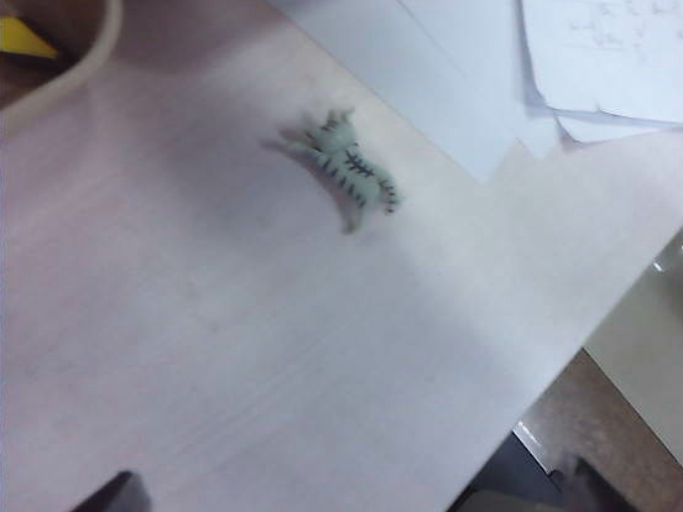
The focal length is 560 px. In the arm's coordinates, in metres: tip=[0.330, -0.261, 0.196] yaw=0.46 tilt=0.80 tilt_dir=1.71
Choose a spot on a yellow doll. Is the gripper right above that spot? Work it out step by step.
Yellow doll: pixel (24, 40)
Where the gripper would land: (266, 427)
Gap right in the picture ~ -0.109 m
Gap up in the picture ~ 0.149 m
Picture right, in the arm's axes = (cos(yaw), sin(yaw)) = (cos(0.46), sin(0.46)) = (0.896, 0.444)
Picture up, in the arm's axes = (-sin(yaw), cos(yaw)) = (-0.444, 0.896)
Move = gap right * picture right + gap up * picture up = -0.109 * (0.896, 0.444) + 0.149 * (-0.444, 0.896) = (-0.164, 0.085) m
Goal = tip + move = (0.330, -0.261) + (-0.164, 0.085) = (0.166, -0.176) m
Distance to move = sqrt((-0.164)**2 + 0.085**2) = 0.185 m
Lined up (within 0.02 m)? 0.185 >= 0.02, so no
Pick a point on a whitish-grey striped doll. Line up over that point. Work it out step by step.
Whitish-grey striped doll: pixel (347, 170)
Where the gripper would land: (266, 427)
Gap right in the picture ~ 0.027 m
Gap up in the picture ~ 0.117 m
Picture right, in the arm's axes = (cos(yaw), sin(yaw)) = (cos(0.46), sin(0.46)) = (0.896, 0.444)
Picture up, in the arm's axes = (-sin(yaw), cos(yaw)) = (-0.444, 0.896)
Move = gap right * picture right + gap up * picture up = 0.027 * (0.896, 0.444) + 0.117 * (-0.444, 0.896) = (-0.028, 0.117) m
Goal = tip + move = (0.330, -0.261) + (-0.028, 0.117) = (0.302, -0.144) m
Distance to move = sqrt((-0.028)**2 + 0.117**2) = 0.120 m
Lined up to begin with (within 0.02 m)? 0.120 >= 0.02, so no
